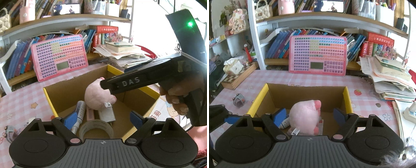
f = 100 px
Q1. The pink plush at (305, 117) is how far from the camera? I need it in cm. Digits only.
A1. 19.8

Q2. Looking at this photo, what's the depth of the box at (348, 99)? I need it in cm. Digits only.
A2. 21.9

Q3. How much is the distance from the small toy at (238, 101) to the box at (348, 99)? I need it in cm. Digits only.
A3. 41.3

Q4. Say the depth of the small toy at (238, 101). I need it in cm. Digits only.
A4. 33.2

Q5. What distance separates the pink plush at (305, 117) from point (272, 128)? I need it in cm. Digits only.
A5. 14.0

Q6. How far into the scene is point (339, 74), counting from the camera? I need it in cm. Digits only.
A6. 50.3

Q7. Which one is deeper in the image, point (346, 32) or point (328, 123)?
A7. point (346, 32)

